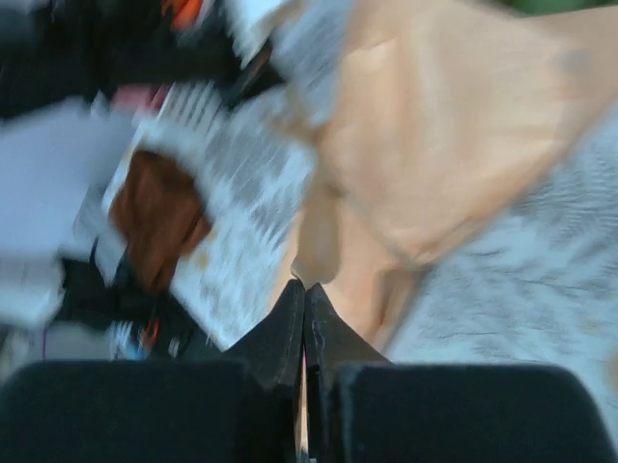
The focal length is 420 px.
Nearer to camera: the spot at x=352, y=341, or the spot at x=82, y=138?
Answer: spot at x=352, y=341
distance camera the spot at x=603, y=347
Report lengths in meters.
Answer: 0.298
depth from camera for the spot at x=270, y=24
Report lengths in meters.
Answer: 0.335
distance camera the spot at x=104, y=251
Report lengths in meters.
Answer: 0.688
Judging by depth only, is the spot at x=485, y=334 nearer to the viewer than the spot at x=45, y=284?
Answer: Yep.
